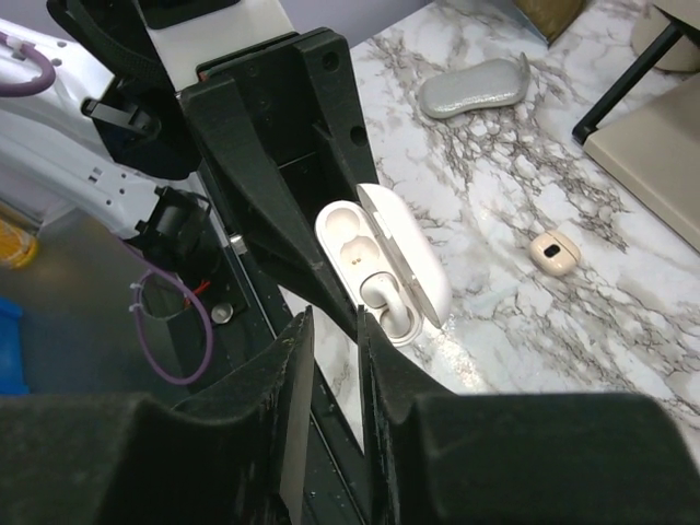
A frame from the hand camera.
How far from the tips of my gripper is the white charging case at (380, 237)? Around 46 millimeters.
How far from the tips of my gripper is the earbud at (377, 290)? Around 29 millimeters.
